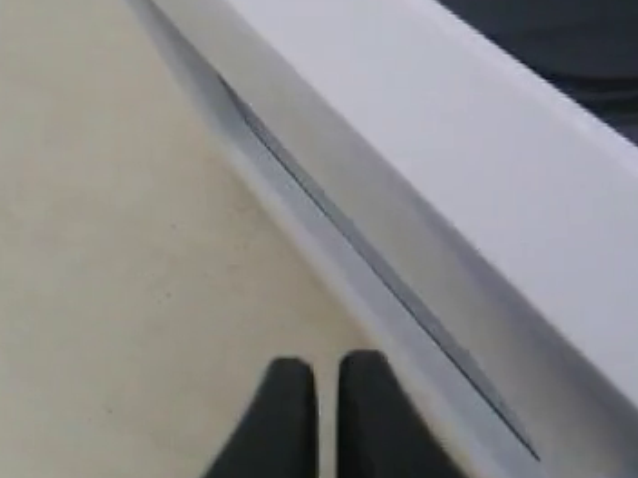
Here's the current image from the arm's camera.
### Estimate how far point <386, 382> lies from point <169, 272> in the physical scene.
38.9 centimeters.

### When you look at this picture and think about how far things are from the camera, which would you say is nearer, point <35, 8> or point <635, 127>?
Point <635, 127>.

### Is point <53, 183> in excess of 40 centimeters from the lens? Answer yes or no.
Yes.

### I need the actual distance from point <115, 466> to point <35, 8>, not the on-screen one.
39.3 centimeters.

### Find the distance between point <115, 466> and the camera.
43.2 centimeters.

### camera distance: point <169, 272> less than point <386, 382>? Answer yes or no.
No.

